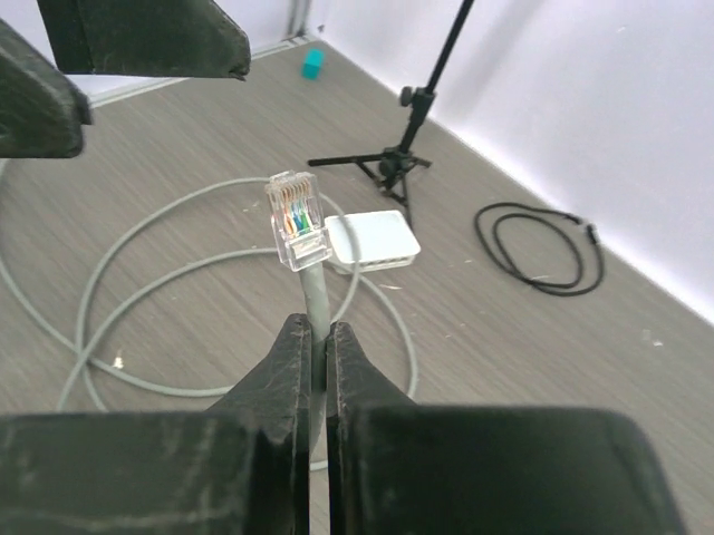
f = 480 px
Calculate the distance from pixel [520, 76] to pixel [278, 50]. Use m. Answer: 0.396 m.
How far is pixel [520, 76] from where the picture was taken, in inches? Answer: 27.8 in.
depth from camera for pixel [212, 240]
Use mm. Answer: 520 mm.
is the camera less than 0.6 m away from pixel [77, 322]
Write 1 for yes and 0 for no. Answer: 1
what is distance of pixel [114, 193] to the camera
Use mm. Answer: 519 mm.
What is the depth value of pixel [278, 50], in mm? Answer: 818 mm.
